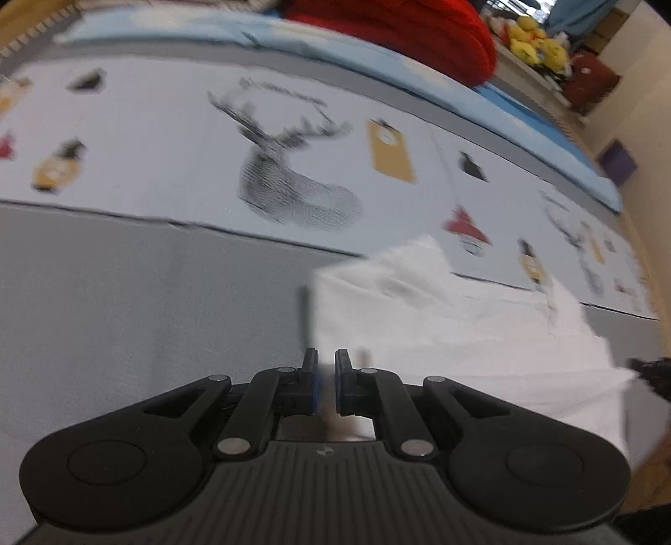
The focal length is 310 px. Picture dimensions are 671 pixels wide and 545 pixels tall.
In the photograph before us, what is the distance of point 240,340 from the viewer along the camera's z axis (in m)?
0.223

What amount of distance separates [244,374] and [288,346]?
0.040 m

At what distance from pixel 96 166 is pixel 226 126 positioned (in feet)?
0.514

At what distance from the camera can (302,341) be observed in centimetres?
23.8

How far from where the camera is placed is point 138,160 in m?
0.260

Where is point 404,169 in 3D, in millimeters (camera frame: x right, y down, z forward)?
(102, -146, 387)

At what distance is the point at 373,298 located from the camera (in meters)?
0.238

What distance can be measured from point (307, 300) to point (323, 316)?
3.5cm

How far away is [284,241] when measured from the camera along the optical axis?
275 mm

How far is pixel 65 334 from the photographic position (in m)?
0.171

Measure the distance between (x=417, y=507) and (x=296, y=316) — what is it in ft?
0.684

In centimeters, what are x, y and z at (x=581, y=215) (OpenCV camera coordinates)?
(68.2, -17.2, 61.8)

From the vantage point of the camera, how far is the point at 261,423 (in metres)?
0.069

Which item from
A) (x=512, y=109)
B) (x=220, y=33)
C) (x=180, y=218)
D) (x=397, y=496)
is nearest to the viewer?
(x=397, y=496)

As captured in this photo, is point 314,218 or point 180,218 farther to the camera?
point 314,218

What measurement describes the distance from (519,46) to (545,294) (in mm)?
1291

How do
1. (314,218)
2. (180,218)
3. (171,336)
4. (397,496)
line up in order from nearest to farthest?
1. (397,496)
2. (171,336)
3. (180,218)
4. (314,218)

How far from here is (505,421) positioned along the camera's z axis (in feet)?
0.205

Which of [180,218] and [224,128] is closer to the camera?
[180,218]

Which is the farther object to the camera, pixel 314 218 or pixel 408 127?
pixel 408 127

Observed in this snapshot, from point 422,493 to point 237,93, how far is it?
1.472 feet

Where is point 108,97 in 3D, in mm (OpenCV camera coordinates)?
(-292, -243, 284)

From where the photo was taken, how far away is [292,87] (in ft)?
1.319
